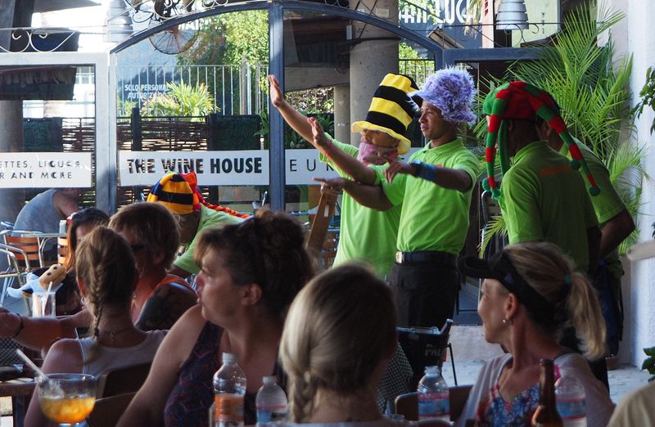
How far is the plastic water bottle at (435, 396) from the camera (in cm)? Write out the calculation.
Edge pixels: (432, 366), (434, 418)
Actual size ≈ 12.9 cm
Size in pixels = √((434 − 432)² + (418 − 366)²) = 52 px
Focal length ≈ 1970 px
Distance from the camera = focal length × actual size / size in pixels = 1970 × 12.9 / 52 = 488.7 cm
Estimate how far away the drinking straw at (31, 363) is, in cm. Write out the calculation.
Edge pixels: (16, 349), (45, 378)
Actual size ≈ 11.1 cm
Size in pixels = √((45 − 16)² + (378 − 349)²) = 41 px
Distance from the camera = focal length × actual size / size in pixels = 1970 × 11.1 / 41 = 533.3 cm
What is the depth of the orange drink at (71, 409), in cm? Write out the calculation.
Edge pixels: (39, 402), (95, 401)
Actual size ≈ 13.6 cm
Size in pixels = √((95 − 39)² + (402 − 401)²) = 56 px
Distance from the camera = focal length × actual size / size in pixels = 1970 × 13.6 / 56 = 478.4 cm
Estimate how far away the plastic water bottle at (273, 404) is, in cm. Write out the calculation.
Edge pixels: (270, 375), (272, 423)
Actual size ≈ 11.4 cm
Size in pixels = √((272 − 270)² + (423 − 375)²) = 48 px
Distance from the camera = focal length × actual size / size in pixels = 1970 × 11.4 / 48 = 467.9 cm
